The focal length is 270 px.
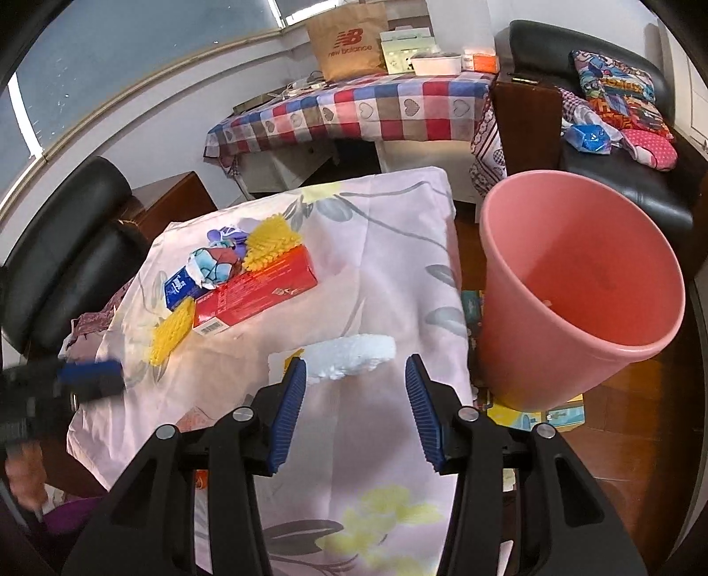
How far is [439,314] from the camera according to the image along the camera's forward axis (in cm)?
19.9

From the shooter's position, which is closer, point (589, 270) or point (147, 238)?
point (589, 270)

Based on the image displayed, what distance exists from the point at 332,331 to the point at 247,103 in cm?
145.2

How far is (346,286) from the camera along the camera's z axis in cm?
24.6

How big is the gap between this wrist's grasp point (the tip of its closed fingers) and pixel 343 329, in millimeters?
92

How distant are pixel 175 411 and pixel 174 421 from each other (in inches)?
0.42

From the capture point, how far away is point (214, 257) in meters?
0.241

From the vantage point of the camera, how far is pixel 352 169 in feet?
4.691

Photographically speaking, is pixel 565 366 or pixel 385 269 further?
pixel 385 269

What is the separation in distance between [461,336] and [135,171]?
4.664ft

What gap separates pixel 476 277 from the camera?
2.651ft

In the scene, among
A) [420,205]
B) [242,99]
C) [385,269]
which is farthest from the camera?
[242,99]

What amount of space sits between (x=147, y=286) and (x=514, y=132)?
2.945ft

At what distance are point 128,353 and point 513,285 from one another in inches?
17.66

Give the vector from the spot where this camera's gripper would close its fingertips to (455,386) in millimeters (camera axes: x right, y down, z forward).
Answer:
(64, 24, 32)

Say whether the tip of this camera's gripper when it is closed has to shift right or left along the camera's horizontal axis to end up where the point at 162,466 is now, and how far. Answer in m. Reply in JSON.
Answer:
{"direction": "left", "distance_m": 0.052}

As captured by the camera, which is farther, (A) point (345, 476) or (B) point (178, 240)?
(B) point (178, 240)

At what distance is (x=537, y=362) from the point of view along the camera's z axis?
0.178m

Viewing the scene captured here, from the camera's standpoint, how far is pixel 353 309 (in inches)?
9.04

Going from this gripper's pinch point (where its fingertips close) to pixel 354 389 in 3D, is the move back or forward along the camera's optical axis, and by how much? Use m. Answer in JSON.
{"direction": "forward", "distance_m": 0.054}

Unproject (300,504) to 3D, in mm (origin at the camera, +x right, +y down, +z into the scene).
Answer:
(-36, 140, 138)

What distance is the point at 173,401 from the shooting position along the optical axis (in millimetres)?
215

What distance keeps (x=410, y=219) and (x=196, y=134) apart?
1.406 m

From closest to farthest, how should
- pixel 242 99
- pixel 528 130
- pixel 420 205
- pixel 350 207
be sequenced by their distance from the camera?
pixel 420 205
pixel 350 207
pixel 528 130
pixel 242 99

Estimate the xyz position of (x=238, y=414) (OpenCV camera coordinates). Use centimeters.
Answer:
(-3.7, 3.8, 7.4)

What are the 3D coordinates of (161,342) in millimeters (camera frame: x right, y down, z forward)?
(-219, 57, 248)

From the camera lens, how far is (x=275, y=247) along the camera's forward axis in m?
0.250
